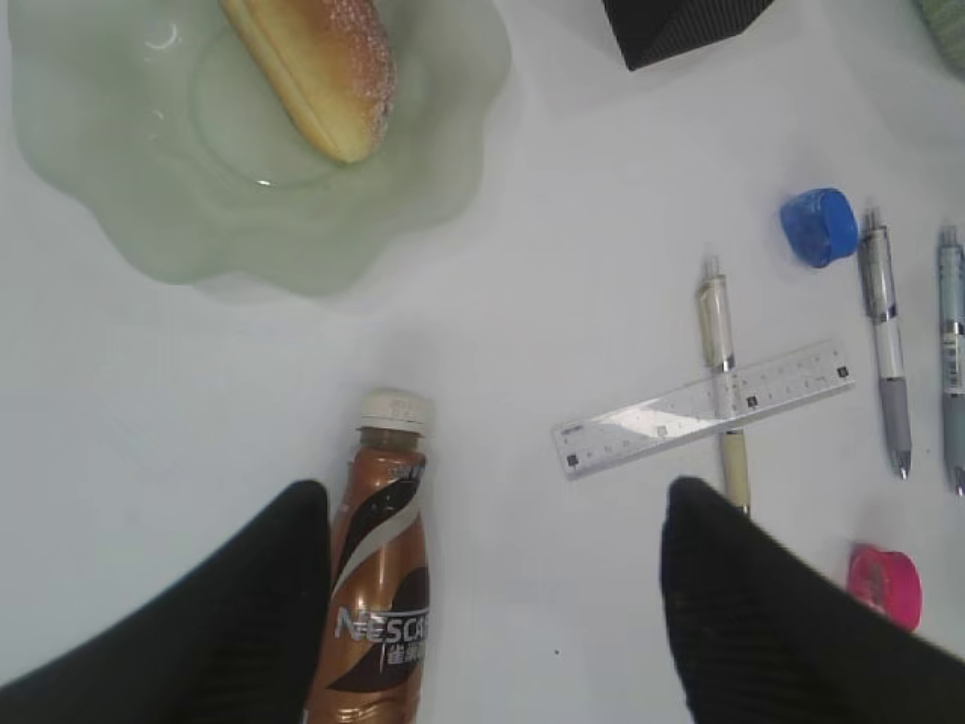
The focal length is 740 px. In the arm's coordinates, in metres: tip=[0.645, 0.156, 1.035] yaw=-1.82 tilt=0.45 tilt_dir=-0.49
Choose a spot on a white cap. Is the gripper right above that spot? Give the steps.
White cap: pixel (386, 408)
Where the gripper would land: (433, 431)
Gap right in the image: about -0.023 m
Gap up in the image: about 0.013 m
Image right, in the arm's axes = (cos(yaw), sin(yaw)) = (cos(-1.82), sin(-1.82)) = (-0.247, -0.969)
Image up, in the arm's axes = (-sin(yaw), cos(yaw)) = (0.969, -0.247)
Move = gap right * image right + gap up * image up = -0.023 * (-0.247, -0.969) + 0.013 * (0.969, -0.247) = (0.018, 0.019) m
New position = tip + move = (0.645, 0.156) + (0.018, 0.019) = (0.663, 0.175) m
Distance to move = sqrt(0.018^2 + 0.019^2) = 0.026 m
Lined up (within 0.02 m)? 0.026 >= 0.02, so no
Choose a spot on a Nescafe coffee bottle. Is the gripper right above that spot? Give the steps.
Nescafe coffee bottle: pixel (377, 629)
Where the gripper would land: (433, 431)
Gap right in the image: about -0.025 m
Gap up in the image: about -0.082 m
Image right, in the arm's axes = (cos(yaw), sin(yaw)) = (cos(-1.82), sin(-1.82)) = (-0.247, -0.969)
Image up, in the arm's axes = (-sin(yaw), cos(yaw)) = (0.969, -0.247)
Move = gap right * image right + gap up * image up = -0.025 * (-0.247, -0.969) + (-0.082) * (0.969, -0.247) = (-0.073, 0.044) m
New position = tip + move = (0.645, 0.156) + (-0.073, 0.044) = (0.572, 0.200) m
Distance to move = sqrt((-0.073)^2 + 0.044^2) = 0.085 m
Lined up (within 0.02 m)? 0.085 >= 0.02, so no
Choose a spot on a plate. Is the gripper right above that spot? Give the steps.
Plate: pixel (148, 116)
Where the gripper would land: (433, 431)
Gap right in the image: about -0.142 m
Gap up in the image: about 0.155 m
Image right, in the arm's axes = (cos(yaw), sin(yaw)) = (cos(-1.82), sin(-1.82)) = (-0.247, -0.969)
Image up, in the arm's axes = (-sin(yaw), cos(yaw)) = (0.969, -0.247)
Move = gap right * image right + gap up * image up = -0.142 * (-0.247, -0.969) + 0.155 * (0.969, -0.247) = (0.185, 0.099) m
New position = tip + move = (0.645, 0.156) + (0.185, 0.099) = (0.830, 0.255) m
Distance to move = sqrt(0.185^2 + 0.099^2) = 0.210 m
Lined up (within 0.02 m)? 0.210 >= 0.02, so no
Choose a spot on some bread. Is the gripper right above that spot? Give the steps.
Bread: pixel (323, 53)
Where the gripper would land: (433, 431)
Gap right in the image: about -0.052 m
Gap up in the image: about 0.171 m
Image right, in the arm's axes = (cos(yaw), sin(yaw)) = (cos(-1.82), sin(-1.82)) = (-0.247, -0.969)
Image up, in the arm's axes = (-sin(yaw), cos(yaw)) = (0.969, -0.247)
Move = gap right * image right + gap up * image up = -0.052 * (-0.247, -0.969) + 0.171 * (0.969, -0.247) = (0.179, 0.008) m
New position = tip + move = (0.645, 0.156) + (0.179, 0.008) = (0.824, 0.164) m
Distance to move = sqrt(0.179^2 + 0.008^2) = 0.179 m
Lined up (within 0.02 m)? 0.179 >= 0.02, so no
